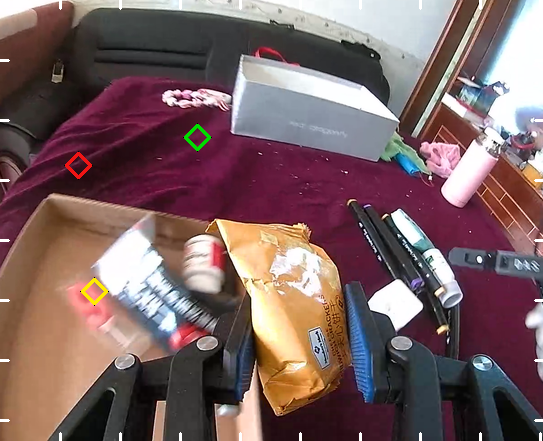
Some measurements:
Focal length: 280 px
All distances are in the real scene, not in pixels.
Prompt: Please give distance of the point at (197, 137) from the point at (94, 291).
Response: Looks like 28.4 cm.

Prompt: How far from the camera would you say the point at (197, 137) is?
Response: 40.0 cm from the camera.

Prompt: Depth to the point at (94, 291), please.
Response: 18.2 cm.

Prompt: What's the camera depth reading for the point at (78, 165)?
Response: Approximately 26.9 cm.

